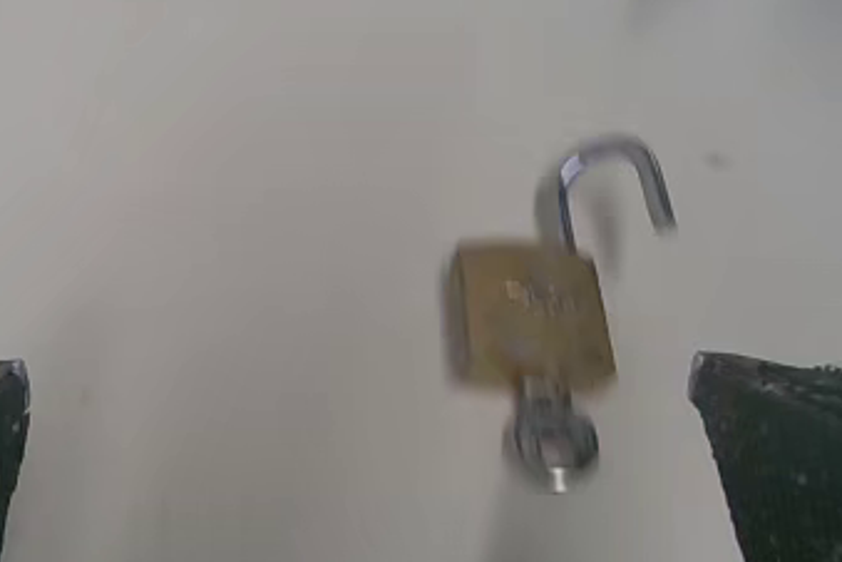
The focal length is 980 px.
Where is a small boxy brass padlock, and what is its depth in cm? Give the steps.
Pixel: (525, 309)
Endpoints: (450, 265), (605, 317)
Size in pixels = sqrt((605 - 450)^2 + (317 - 265)^2) = 163 px
Physical size: about 2.6 cm
Distance = focal length * physical size / size in pixels = 980 * 2.6 / 163 = 15.6 cm
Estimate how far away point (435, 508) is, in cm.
14.0
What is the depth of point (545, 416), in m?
0.148
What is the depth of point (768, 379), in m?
0.091
